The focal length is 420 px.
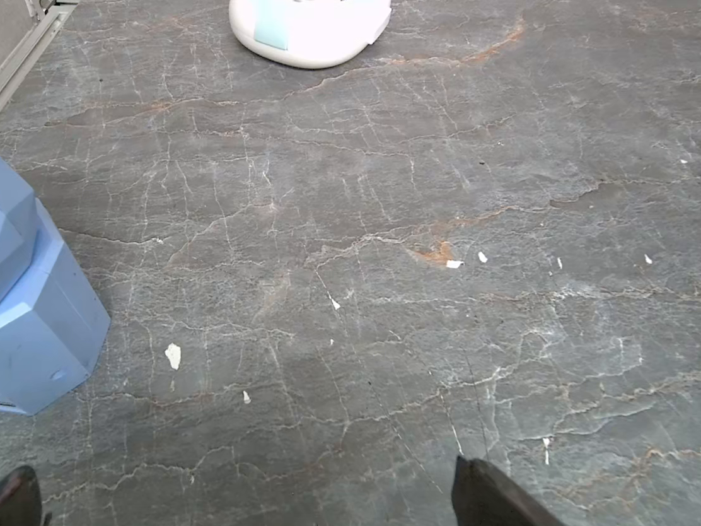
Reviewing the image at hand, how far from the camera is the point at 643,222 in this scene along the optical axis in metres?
0.239

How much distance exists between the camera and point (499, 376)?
18.2 centimetres

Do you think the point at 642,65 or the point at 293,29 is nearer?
the point at 293,29

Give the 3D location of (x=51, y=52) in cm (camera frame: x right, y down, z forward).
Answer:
(-21.3, -14.2, 26.1)

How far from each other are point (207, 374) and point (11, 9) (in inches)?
15.23

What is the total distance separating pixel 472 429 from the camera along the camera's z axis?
0.552ft

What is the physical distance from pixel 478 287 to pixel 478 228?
0.104ft

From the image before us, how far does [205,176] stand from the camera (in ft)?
0.707

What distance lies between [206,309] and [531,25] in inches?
11.87

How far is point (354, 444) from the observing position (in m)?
0.157

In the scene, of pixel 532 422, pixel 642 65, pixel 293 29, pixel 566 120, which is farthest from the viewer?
pixel 642 65

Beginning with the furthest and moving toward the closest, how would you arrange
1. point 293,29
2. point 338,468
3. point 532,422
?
1. point 293,29
2. point 532,422
3. point 338,468

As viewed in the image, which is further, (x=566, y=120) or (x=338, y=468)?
(x=566, y=120)

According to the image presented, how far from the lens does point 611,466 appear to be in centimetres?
17.1

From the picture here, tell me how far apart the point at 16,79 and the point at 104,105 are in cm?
8.2

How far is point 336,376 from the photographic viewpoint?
169 millimetres

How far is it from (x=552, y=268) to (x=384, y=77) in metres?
0.148

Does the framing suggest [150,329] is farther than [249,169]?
No

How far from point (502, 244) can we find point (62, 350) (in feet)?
0.632

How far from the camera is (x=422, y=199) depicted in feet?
0.748

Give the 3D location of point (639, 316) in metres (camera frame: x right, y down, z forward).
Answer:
(0.114, 0.020, 0.208)

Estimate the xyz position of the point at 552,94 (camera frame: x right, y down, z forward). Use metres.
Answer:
(0.116, -0.096, 0.290)

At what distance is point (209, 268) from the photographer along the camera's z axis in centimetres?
18.6
